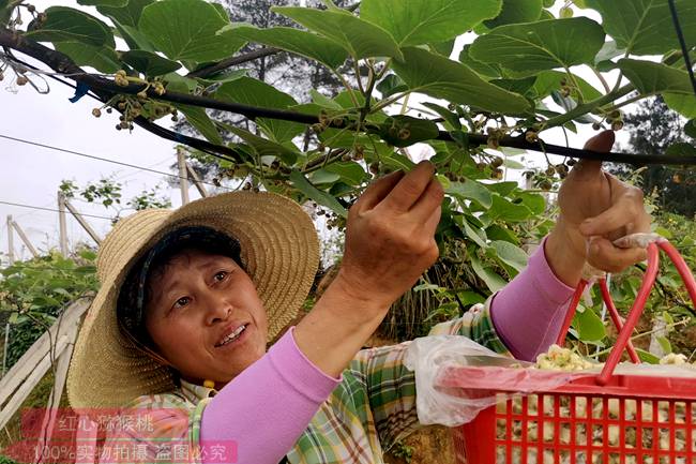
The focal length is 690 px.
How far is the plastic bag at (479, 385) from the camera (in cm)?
53.7
